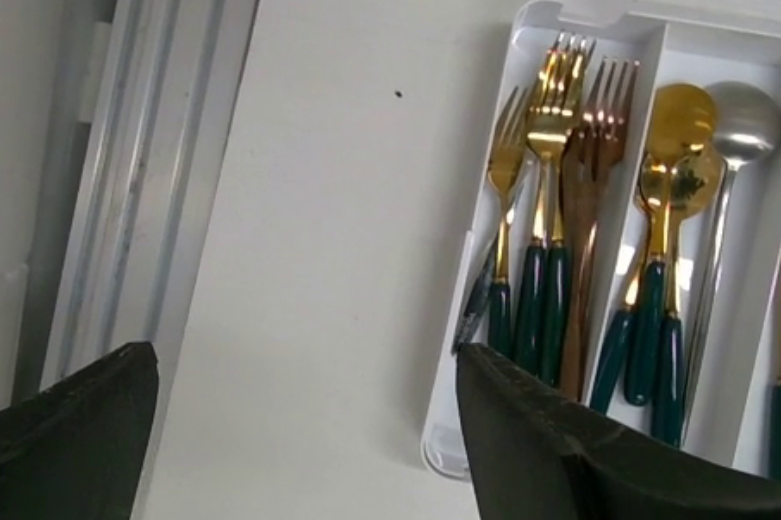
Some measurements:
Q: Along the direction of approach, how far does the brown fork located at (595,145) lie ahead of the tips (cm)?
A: about 21.9 centimeters
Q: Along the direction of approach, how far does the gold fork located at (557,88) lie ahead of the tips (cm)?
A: about 24.6 centimeters
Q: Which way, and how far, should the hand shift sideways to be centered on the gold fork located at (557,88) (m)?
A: 0.138 meters right
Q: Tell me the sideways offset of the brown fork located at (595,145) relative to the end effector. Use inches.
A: 6.3 inches right
